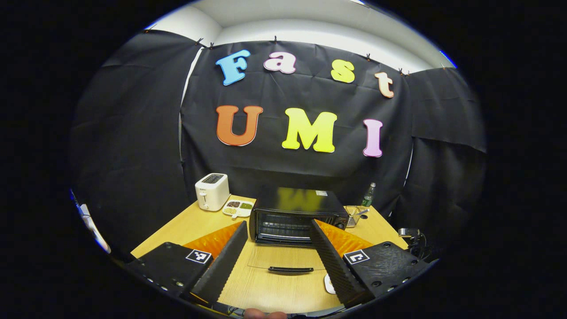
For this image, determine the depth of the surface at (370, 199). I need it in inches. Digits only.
26.0
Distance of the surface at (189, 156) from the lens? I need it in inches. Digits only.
32.0
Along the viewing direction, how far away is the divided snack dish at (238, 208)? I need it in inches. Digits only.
26.0
